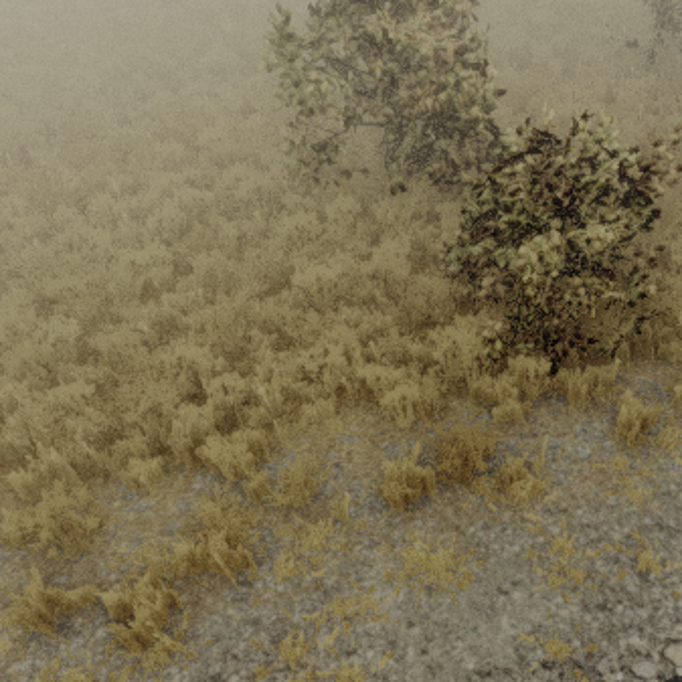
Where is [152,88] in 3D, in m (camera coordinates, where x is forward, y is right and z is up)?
(15.52, -3.73, 5.13)

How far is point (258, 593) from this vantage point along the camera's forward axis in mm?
5244

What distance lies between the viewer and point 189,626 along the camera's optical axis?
510 centimetres

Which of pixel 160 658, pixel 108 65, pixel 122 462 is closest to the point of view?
pixel 160 658

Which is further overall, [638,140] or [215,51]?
[215,51]

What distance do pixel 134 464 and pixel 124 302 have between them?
10.4 ft

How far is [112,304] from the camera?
373 inches

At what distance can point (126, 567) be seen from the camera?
18.6ft

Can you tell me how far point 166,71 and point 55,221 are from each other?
6.79 metres

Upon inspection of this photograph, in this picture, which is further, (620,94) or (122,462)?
(620,94)

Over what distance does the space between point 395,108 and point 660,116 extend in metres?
6.20

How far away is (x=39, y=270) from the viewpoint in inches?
373

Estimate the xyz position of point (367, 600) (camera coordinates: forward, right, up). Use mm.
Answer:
(4936, 208, -2060)

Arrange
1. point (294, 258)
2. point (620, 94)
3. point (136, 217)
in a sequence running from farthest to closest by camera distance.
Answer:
1. point (620, 94)
2. point (136, 217)
3. point (294, 258)

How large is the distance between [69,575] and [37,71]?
1403cm

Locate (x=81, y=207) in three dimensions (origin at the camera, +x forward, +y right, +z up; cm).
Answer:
(1154, -392, 197)

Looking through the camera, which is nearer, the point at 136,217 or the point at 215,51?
the point at 136,217

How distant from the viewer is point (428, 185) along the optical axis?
1010 centimetres

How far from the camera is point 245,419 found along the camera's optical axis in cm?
729

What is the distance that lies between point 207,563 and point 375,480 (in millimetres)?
1647

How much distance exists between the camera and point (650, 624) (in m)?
4.44

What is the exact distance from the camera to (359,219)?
33.7 feet

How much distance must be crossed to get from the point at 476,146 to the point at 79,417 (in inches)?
254
